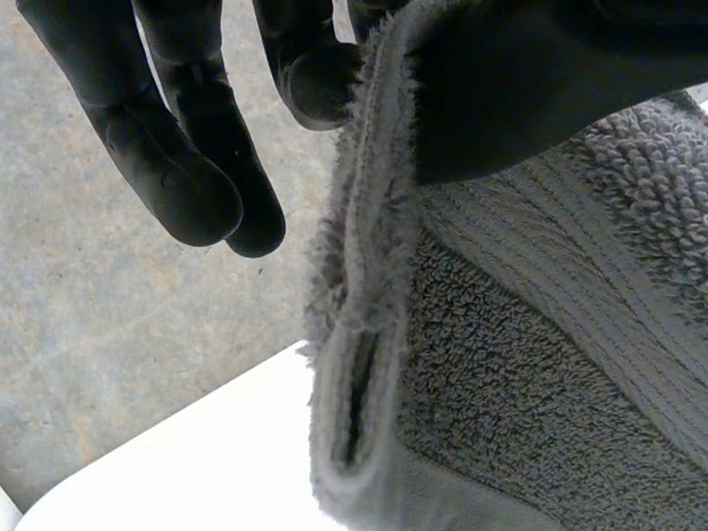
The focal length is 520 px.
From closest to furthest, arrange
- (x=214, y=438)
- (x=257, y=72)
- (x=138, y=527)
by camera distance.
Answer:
(x=138, y=527)
(x=214, y=438)
(x=257, y=72)

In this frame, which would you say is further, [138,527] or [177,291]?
[177,291]

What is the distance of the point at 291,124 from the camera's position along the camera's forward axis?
2.026 feet

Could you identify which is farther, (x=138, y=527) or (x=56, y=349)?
(x=56, y=349)

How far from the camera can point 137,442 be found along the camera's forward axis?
23.37 inches

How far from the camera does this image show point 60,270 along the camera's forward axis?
0.567 m

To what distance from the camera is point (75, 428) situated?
1.948ft

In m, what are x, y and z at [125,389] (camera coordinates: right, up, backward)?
(-0.265, -0.144, -0.603)

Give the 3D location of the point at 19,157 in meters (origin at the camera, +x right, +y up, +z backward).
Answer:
(-0.352, 0.114, -0.542)

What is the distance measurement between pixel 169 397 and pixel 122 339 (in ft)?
0.291

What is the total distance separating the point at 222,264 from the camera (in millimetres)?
616

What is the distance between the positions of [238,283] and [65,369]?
0.213 m

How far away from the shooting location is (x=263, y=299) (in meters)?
0.635

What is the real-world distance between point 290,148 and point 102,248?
0.791ft

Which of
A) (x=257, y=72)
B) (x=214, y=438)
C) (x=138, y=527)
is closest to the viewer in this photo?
(x=138, y=527)

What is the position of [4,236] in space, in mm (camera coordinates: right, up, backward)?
(-371, 30, -548)

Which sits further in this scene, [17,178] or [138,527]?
[17,178]

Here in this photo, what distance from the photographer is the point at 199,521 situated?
0.397 metres

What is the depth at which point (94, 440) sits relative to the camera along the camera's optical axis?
60.1cm

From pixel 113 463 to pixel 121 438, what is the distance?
0.041 meters

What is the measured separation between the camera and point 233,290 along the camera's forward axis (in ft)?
2.045

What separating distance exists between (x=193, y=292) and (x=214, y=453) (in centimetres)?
19.8

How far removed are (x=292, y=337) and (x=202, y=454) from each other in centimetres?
19.2
